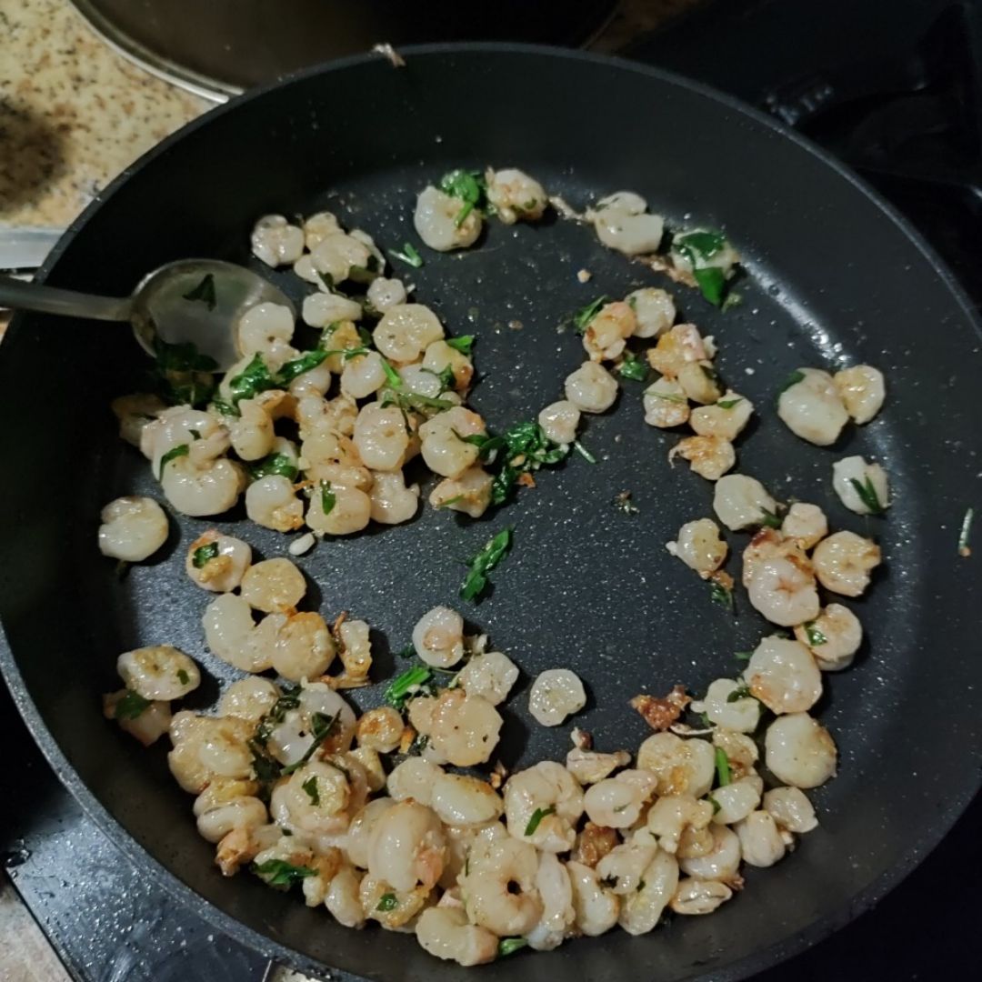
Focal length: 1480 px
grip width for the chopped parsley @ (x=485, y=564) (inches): 0.3
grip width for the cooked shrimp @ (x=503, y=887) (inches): 1.0
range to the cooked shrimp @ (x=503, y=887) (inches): 15.9
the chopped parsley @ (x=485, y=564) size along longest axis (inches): 1.0
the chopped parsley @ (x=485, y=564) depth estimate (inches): 17.8
